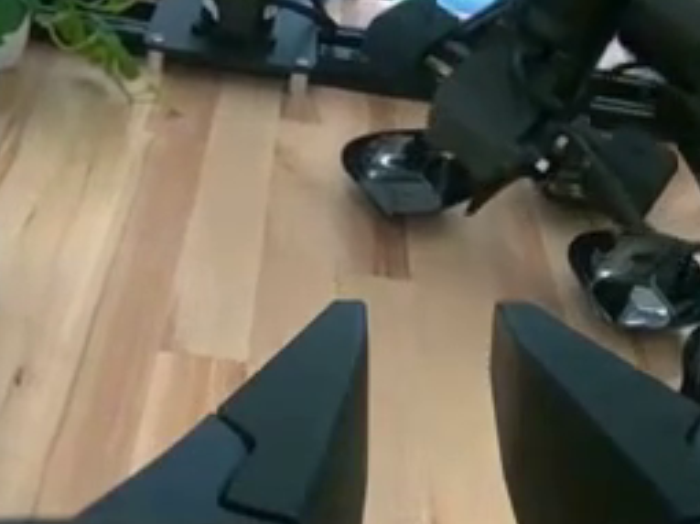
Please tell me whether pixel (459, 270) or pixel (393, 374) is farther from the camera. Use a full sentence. Checking pixel (459, 270) against pixel (393, 374), the farther from the camera turns out to be pixel (459, 270).
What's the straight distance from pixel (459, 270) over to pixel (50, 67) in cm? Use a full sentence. Measured point to point, pixel (459, 270) and pixel (50, 67) are 32.6 cm apart.
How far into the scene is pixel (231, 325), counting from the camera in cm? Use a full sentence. Relative to the camera, pixel (231, 325) sits at a depth of 46.3 cm.
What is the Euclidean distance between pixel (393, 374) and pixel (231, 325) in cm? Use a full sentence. Pixel (393, 374) and pixel (231, 325) sit about 8.7 cm from each other.
